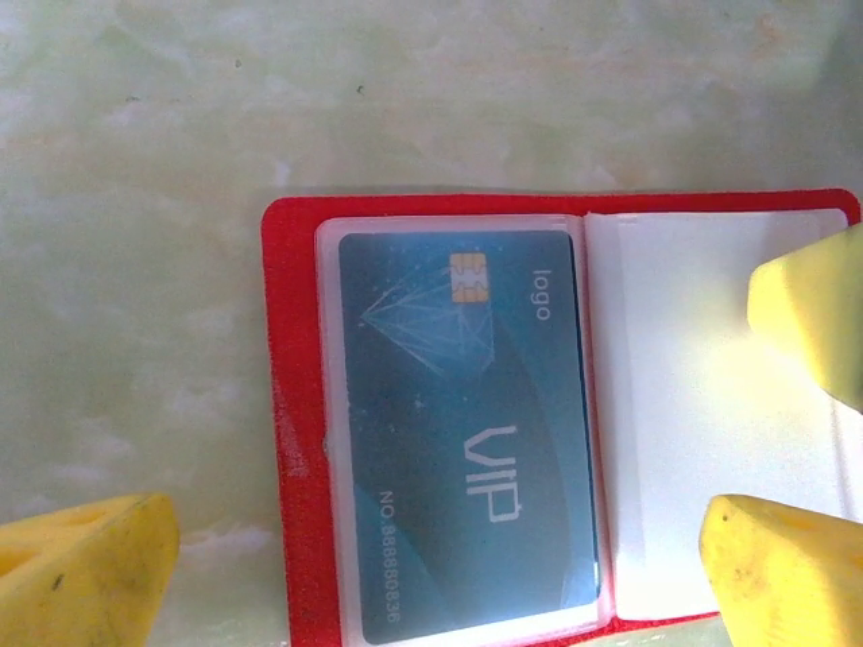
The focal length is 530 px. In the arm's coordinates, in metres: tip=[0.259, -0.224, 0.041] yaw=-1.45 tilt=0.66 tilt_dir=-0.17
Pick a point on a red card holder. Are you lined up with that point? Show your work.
Red card holder: at (290, 406)
Going straight down, the gripper lands at: (419, 472)
Offset right in the image ≈ -0.028 m
Offset up in the image ≈ 0.013 m
Image right, in the arm's axes = (cos(yaw), sin(yaw)) = (cos(-1.45), sin(-1.45)) = (0.121, -0.993)
Image up, in the arm's axes = (-sin(yaw), cos(yaw)) = (0.993, 0.121)
Move = offset right · image right + offset up · image up = -0.028 · (0.121, -0.993) + 0.013 · (0.993, 0.121) = (0.010, 0.029) m
Target = tip + move = (0.259, -0.224) + (0.010, 0.029) = (0.269, -0.195) m
Distance to move = √(0.010² + 0.029²) = 0.031 m
Lined up (within 0.02 m)? 0.031 ≥ 0.02, so no
